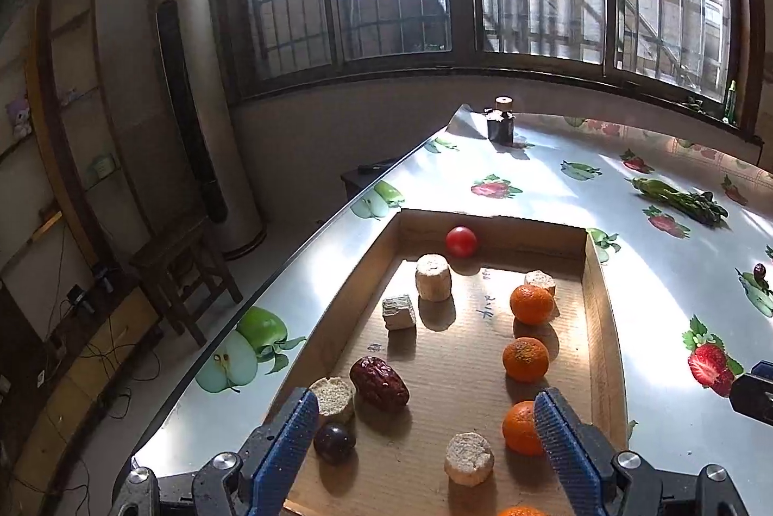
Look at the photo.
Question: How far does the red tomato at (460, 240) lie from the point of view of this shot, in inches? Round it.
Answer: 13 inches

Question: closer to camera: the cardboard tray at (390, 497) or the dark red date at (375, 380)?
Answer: the cardboard tray

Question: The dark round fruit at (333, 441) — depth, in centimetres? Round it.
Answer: 18 centimetres

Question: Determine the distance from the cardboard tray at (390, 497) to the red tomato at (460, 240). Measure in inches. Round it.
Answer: 9 inches

